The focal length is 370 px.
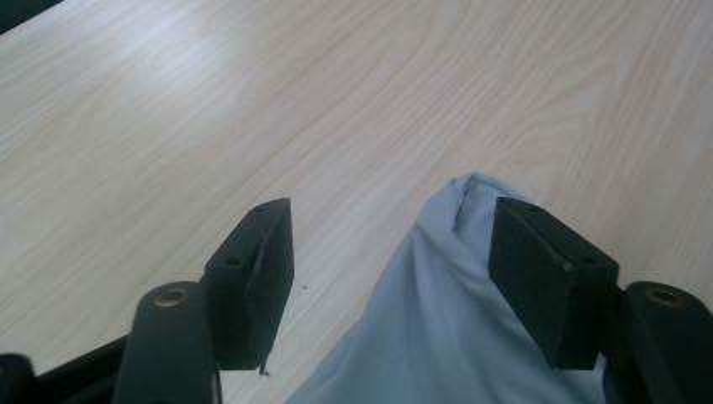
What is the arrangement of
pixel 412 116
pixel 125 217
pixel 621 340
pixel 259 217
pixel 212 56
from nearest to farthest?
pixel 621 340 → pixel 259 217 → pixel 125 217 → pixel 412 116 → pixel 212 56

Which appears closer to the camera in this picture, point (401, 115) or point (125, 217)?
point (125, 217)

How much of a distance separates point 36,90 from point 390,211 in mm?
254

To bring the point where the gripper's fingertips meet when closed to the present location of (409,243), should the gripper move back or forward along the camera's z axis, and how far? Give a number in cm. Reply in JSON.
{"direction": "forward", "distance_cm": 8.6}

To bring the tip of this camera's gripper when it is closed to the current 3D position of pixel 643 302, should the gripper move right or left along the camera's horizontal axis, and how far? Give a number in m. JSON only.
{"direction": "right", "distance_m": 0.040}

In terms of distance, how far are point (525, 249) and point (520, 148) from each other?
0.163m

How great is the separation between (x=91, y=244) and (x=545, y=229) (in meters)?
0.225

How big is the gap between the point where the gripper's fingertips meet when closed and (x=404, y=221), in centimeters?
9.5

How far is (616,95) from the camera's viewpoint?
0.249 metres

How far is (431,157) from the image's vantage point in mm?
226

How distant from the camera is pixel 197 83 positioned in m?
0.251

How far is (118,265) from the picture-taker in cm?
19.6

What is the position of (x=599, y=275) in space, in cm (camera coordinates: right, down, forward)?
(4.6, 1.4, 6.8)

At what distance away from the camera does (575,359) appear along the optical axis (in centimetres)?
7.3

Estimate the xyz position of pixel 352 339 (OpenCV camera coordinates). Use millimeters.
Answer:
(-2, 67, 178)

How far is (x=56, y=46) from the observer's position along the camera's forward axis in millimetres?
264

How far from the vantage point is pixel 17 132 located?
232mm

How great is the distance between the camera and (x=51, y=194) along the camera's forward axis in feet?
0.701

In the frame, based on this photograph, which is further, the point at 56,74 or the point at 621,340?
the point at 56,74

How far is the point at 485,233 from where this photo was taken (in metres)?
0.204

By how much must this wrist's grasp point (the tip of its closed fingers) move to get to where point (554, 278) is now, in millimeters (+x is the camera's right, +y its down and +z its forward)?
(31, 8, -39)

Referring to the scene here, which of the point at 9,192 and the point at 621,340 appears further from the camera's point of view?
the point at 9,192

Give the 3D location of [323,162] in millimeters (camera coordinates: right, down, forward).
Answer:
(-20, -24, 224)

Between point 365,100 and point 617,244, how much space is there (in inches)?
6.82

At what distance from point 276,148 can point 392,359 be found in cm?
13.9

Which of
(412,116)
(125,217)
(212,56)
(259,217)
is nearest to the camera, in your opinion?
(259,217)

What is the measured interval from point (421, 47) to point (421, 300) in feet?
0.598
